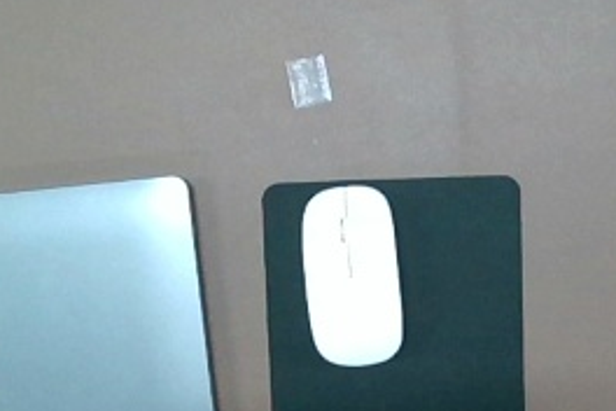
the white mouse located at (351,272)_width:
5.7 cm
the white mouse located at (351,272) end-to-end length:
11.1 cm
the white mouse located at (351,272) depth:
56.3 cm
